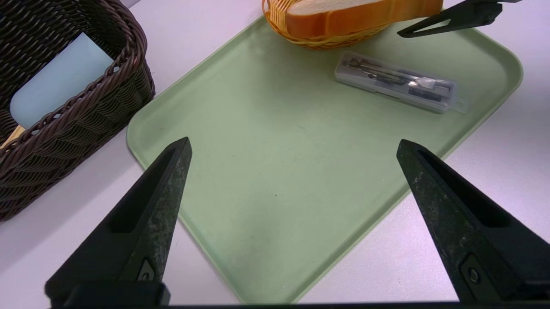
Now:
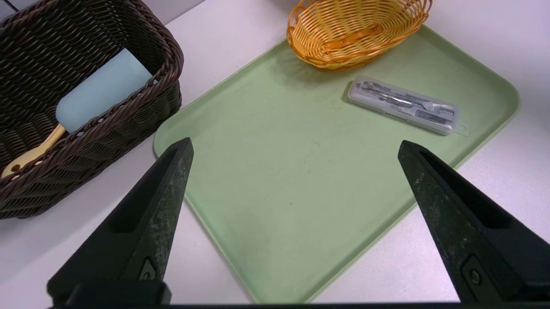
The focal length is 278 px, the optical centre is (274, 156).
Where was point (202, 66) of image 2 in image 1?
[176, 49]
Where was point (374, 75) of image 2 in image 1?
[362, 50]
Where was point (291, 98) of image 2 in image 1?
[273, 80]
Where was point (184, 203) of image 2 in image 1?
hidden
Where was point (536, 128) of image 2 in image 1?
[540, 101]
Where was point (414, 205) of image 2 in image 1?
[408, 192]
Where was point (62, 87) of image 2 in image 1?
[22, 79]
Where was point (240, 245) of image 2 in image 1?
[224, 242]
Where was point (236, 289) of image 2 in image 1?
[222, 288]
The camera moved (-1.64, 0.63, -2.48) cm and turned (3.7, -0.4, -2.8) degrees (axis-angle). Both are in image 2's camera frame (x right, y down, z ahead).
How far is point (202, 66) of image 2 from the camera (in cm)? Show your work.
Match in image 1: (176, 49)
Lens distortion: small
Corrected for the turn = (176, 49) rotated by (-3.7, 0.4, 2.8) degrees = (185, 65)
Disparity in x = 185 - 202 = -17 px
Pixels from centre = 185 - 274 = -89 px
Depth = (focal length * move right - pixels from centre * move ahead) / disparity = (278 * (-1.64) - (-89) * (-2.48)) / (-17) = (-455.92 - 220.72) / (-17) = -676.64 / (-17) = 39.8 cm
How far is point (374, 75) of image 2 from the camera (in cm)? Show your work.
Match in image 1: (362, 50)
Lens distortion: small
Corrected for the turn = (362, 50) rotated by (-3.7, 0.4, 2.8) degrees = (367, 74)
Disparity in x = 367 - 374 = -7 px, too small to triangulate
Depth by eye: about 36.1 cm
